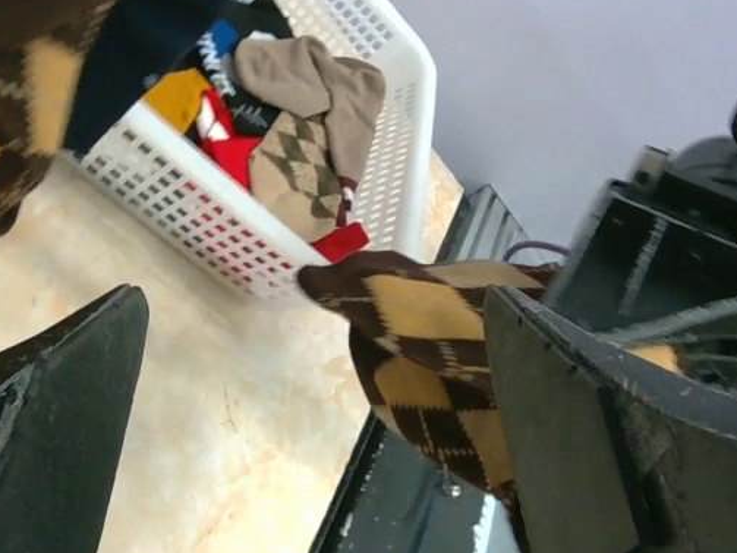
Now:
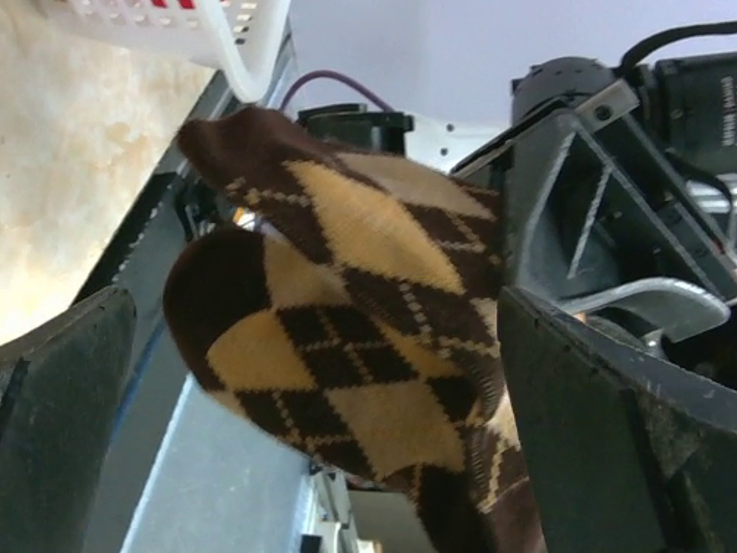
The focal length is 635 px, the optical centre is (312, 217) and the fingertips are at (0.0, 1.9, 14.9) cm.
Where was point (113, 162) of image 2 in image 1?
[337, 391]
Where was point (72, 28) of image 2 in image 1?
[266, 308]
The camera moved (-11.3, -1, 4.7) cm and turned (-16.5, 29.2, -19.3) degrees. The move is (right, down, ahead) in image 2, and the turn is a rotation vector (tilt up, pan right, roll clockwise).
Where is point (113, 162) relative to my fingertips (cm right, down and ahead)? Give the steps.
Same point in image 1: (337, 391)
Lens distortion: small
Corrected for the turn = (337, 391) rotated by (16.5, -29.2, 19.3) degrees = (-37, 153)
Shift in x = -37 - 113 = -150 px
Pixels from centre = -37 - 312 = -349 px
Depth = (focal length * move right - pixels from centre * move ahead) / shift = (635 * (-11.3) - (-349) * 4.7) / (-150) = (-7175.5 - (-1640.3)) / (-150) = -5535.2 / (-150) = 36.9 cm
Right of the camera = (x - centre x) * depth / focal length = (113 - 312) * 36.9 / 635 = -11.6 cm
Down from the camera = (y - centre y) * depth / focal length = (162 - 217) * 36.9 / 635 = -3.2 cm
From the fingertips = (right, down, depth) - fingertips = (-11.6, -3.2, 36.9) - (0.0, 1.9, 14.9) = (-11.6, -5.1, 22.0) cm
Between the fingers? no
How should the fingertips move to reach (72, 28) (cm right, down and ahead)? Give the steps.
Same point in image 1: (266, 308)
Lens distortion: small
Corrected for the turn = (266, 308) rotated by (16.5, -29.2, 19.3) degrees = (-104, 34)
Shift in x = -104 - 72 = -176 px
Pixels from centre = -104 - 312 = -416 px
Depth = (focal length * move right - pixels from centre * move ahead) / shift = (635 * (-11.3) - (-416) * 4.7) / (-176) = (-7175.5 - (-1955.2)) / (-176) = -5220.3 / (-176) = 29.7 cm
Right of the camera = (x - centre x) * depth / focal length = (72 - 312) * 29.7 / 635 = -11.2 cm
Down from the camera = (y - centre y) * depth / focal length = (28 - 217) * 29.7 / 635 = -8.8 cm
From the fingertips = (right, down, depth) - fingertips = (-11.2, -8.8, 29.7) - (0.0, 1.9, 14.9) = (-11.2, -10.7, 14.8) cm
Between the fingers? no
